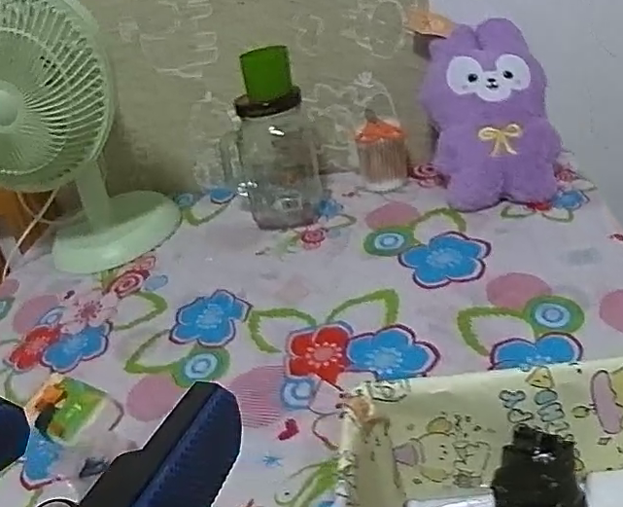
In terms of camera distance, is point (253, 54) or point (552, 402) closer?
point (552, 402)

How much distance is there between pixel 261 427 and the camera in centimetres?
40.6

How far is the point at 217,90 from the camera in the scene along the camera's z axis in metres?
0.733

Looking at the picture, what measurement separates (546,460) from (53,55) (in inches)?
20.10

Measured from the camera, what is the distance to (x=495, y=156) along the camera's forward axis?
1.906 ft

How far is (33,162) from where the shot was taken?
0.559m

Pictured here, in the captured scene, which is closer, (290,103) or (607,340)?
(607,340)

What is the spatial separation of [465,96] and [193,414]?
1.830ft

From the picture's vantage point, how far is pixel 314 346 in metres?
0.470

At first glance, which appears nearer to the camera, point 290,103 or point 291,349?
point 291,349

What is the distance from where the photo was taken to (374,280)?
535mm

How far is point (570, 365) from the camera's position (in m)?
0.256

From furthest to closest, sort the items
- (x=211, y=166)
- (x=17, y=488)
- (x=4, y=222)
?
(x=4, y=222) → (x=211, y=166) → (x=17, y=488)

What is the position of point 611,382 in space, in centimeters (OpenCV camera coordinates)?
(13.8, 6.3, 25.2)

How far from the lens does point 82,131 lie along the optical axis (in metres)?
0.557

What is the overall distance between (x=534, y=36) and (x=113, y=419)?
2.002 ft

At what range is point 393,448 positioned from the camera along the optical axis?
29.1cm

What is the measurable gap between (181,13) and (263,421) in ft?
1.663

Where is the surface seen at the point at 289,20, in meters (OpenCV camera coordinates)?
(-0.037, -0.273, 0.681)

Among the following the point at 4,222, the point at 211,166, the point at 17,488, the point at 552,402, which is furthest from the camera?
the point at 4,222

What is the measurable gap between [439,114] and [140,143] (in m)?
0.402

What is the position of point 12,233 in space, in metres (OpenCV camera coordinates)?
(-0.480, -0.024, 0.863)

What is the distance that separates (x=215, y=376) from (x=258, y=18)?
43.1 cm
